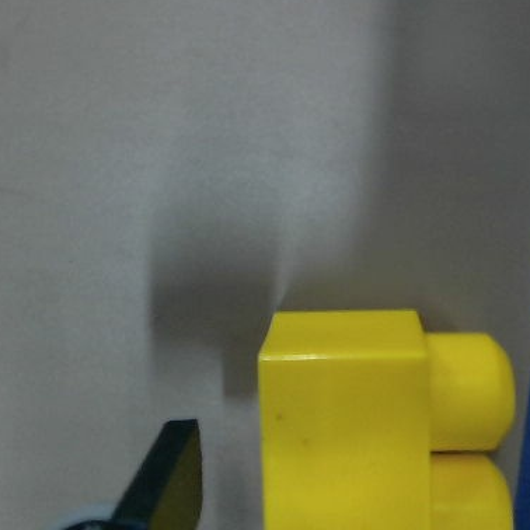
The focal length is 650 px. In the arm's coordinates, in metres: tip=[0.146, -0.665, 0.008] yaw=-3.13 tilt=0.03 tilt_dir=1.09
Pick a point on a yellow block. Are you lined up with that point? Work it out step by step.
Yellow block: pixel (363, 432)
Going straight down, the gripper lands at: (403, 428)
Offset right in the picture ≈ -0.010 m
Offset up in the picture ≈ 0.008 m
Picture right, in the arm's axes = (cos(yaw), sin(yaw)) = (cos(-3.13), sin(-3.13)) = (-1.000, -0.012)
Picture up, in the arm's axes = (-sin(yaw), cos(yaw)) = (0.012, -1.000)
Move = offset right × picture right + offset up × picture up = -0.010 × (-1.000, -0.012) + 0.008 × (0.012, -1.000) = (0.010, -0.008) m
New position = tip + move = (0.146, -0.665) + (0.010, -0.008) = (0.156, -0.673) m
Length of the move = √(0.010² + (-0.008)²) = 0.013 m
Lined up (within 0.02 m)? 0.013 < 0.02, so yes
